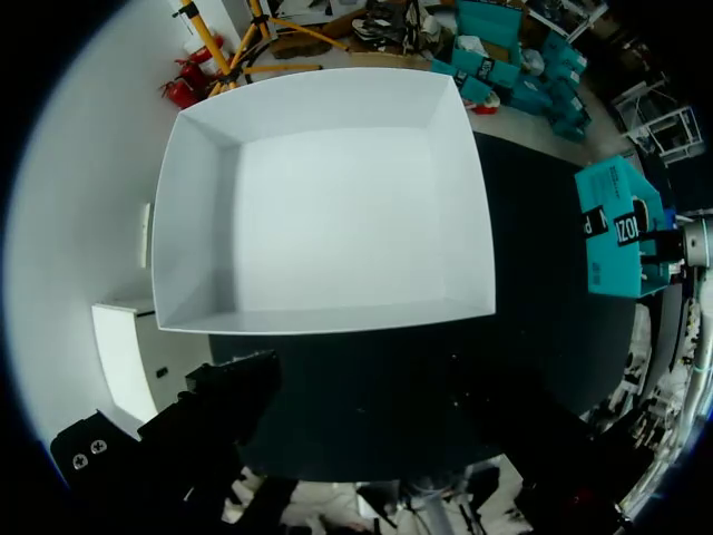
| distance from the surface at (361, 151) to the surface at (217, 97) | 240 mm. |
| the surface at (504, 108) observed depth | 1096 mm. |
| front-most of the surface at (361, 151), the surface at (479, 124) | The surface at (361, 151). |
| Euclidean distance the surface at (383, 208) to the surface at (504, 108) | 1590 mm. |
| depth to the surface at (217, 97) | 202 mm. |
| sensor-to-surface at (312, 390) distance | 343 mm. |
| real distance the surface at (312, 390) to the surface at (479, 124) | 1559 mm. |
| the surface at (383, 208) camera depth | 342 mm. |
